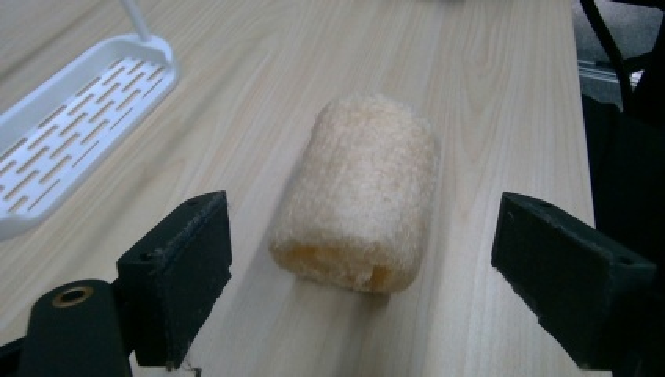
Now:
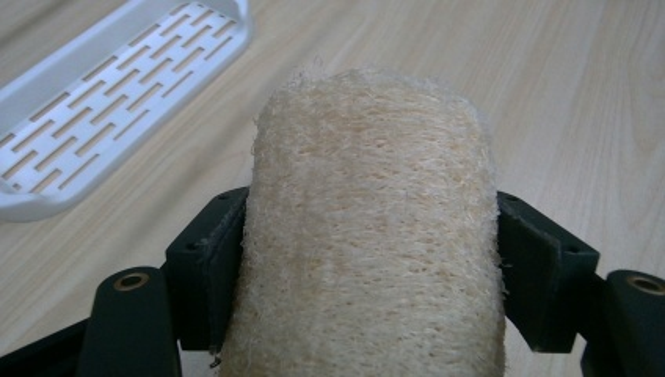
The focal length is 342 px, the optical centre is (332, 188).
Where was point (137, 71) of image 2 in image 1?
[85, 114]
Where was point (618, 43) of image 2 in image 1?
[453, 45]
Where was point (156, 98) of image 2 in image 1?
[104, 131]
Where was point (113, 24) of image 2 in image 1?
[61, 80]
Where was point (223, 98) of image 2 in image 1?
[161, 123]
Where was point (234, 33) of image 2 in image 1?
[164, 75]
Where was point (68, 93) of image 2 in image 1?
[26, 139]
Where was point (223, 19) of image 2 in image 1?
[154, 67]
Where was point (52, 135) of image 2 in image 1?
[16, 172]
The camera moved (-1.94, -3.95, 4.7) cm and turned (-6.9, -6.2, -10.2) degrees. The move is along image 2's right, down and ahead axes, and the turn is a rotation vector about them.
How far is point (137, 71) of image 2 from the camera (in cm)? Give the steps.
Match in image 1: (85, 114)
Lens distortion: small
Without the rotation = (85, 114) rotated by (6.9, 6.2, 10.2) degrees = (148, 37)
Disparity in y = 37 - 71 = -34 px
Pixels from centre = 37 - 188 = -151 px
Depth = (focal length × move down - pixels from centre × move ahead) / disparity = (342 × (-3.95) - (-151) × 4.7) / (-34) = (-1350.9 - (-709.7)) / (-34) = -641.2 / (-34) = 18.9 cm
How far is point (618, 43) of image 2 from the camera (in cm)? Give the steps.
Match in image 1: (453, 45)
Lens distortion: small
Without the rotation = (453, 45) rotated by (6.9, 6.2, 10.2) degrees = (536, 15)
Disparity in x = 536 - 618 = -82 px
Pixels from centre = 536 - 332 = 204 px
Depth = (focal length × move right - pixels from centre × move ahead) / disparity = (342 × (-1.94) - 204 × 4.7) / (-82) = (-663.48 - 958.8) / (-82) = -1622.28 / (-82) = 19.8 cm
